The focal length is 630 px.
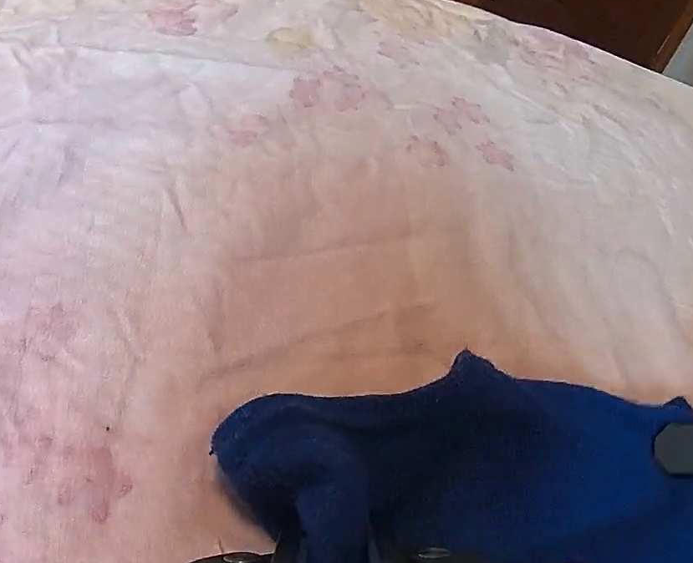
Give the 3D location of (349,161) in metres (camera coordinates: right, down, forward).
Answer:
(0.001, -0.053, 0.274)

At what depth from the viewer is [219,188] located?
0.237 meters

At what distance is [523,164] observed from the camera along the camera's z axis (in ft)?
1.069

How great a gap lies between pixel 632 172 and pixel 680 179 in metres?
0.057

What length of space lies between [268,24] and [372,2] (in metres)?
0.113

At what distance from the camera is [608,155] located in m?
0.373

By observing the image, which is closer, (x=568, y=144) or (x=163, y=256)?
(x=163, y=256)

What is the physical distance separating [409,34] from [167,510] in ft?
1.147

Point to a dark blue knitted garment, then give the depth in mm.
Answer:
[519, 474], 167 mm

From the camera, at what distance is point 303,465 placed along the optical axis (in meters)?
0.134

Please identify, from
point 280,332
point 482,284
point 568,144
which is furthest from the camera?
point 568,144

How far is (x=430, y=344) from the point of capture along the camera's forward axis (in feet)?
0.708

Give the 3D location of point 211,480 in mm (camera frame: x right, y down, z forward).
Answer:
(-36, 52, 158)

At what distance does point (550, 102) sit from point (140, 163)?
0.929 feet

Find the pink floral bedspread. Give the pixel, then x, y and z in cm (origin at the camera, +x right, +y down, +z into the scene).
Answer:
(175, 197), at (-6.3, -3.2, 22.6)

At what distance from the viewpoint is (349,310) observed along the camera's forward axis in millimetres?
214

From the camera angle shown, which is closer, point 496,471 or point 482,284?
point 496,471

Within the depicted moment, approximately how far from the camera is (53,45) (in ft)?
0.899

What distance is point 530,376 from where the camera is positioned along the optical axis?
0.221 metres
